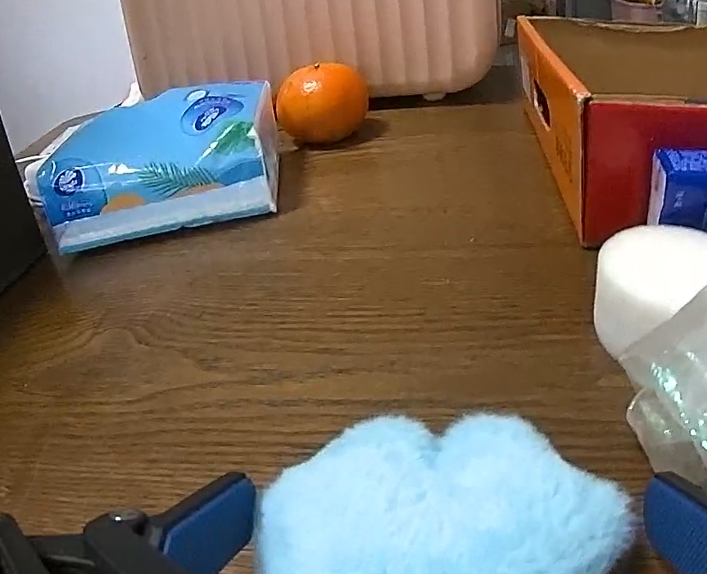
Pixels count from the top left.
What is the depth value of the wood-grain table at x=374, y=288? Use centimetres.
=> 26.4 centimetres
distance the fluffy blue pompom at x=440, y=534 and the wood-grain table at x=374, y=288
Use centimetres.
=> 15.4 centimetres
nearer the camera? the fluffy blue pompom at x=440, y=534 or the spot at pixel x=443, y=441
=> the fluffy blue pompom at x=440, y=534
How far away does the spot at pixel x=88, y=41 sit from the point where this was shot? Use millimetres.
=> 2664 millimetres
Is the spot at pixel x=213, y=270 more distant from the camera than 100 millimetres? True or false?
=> true
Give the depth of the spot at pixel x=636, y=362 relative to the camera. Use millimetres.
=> 144 millimetres
